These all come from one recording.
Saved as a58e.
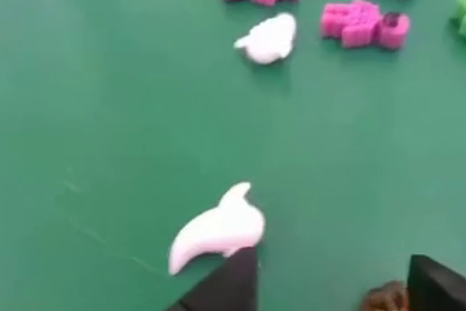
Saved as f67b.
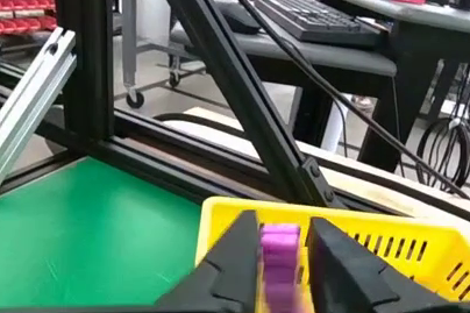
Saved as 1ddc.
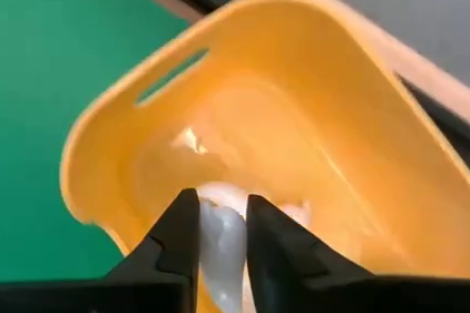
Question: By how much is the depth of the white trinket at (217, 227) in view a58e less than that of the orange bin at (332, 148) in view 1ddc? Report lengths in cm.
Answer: 3.2 centimeters

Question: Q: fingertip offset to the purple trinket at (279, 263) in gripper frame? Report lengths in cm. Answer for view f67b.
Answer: left: 0.2 centimeters, down: 0.7 centimeters, back: 0.5 centimeters

